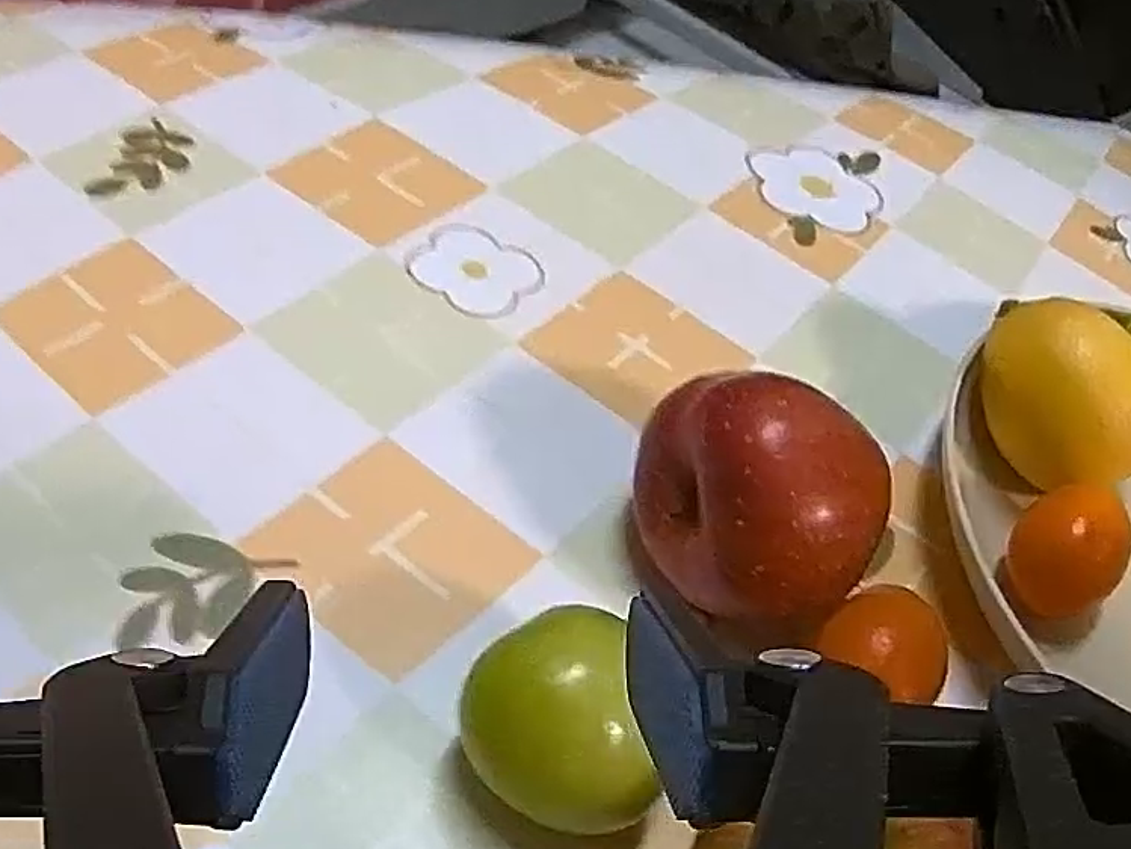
How far is the red apple near (757, 478) from me, looking through this camera? No need to be exact. Write numbers in words. Answer: Twenty-four centimetres
What's nearer the camera in this picture, the small orange near (1068, 552) or the green apple near (547, 730)? Answer: The green apple
I'm wondering whether the red apple near (757, 478) is less wide than 10 centimetres. Write 1 for yes and 0 for no. Answer: 1
